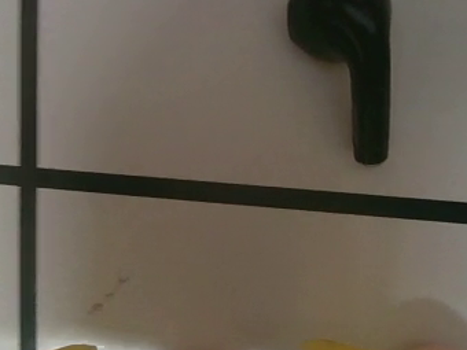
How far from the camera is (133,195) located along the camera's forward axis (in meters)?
0.103

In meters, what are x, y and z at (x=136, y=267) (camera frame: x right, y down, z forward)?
(-0.019, 0.018, 0.105)

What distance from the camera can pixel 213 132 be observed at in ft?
0.329

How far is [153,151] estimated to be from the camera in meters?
0.101

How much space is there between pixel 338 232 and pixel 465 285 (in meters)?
0.025

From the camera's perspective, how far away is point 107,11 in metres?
0.097

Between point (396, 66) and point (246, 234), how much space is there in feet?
0.132

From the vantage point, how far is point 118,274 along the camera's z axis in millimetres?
106

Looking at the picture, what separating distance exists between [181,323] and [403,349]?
0.042 metres

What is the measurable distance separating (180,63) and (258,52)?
0.014m

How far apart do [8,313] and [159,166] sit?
4.5cm

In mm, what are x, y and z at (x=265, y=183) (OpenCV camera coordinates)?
(6, 1, 101)

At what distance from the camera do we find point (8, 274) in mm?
107

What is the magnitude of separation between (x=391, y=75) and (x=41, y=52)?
64 mm

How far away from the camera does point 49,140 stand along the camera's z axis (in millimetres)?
102

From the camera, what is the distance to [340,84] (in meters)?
0.098

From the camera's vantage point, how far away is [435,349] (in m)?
0.104

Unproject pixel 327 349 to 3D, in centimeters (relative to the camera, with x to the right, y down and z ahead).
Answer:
(1.4, 2.7, 8.5)
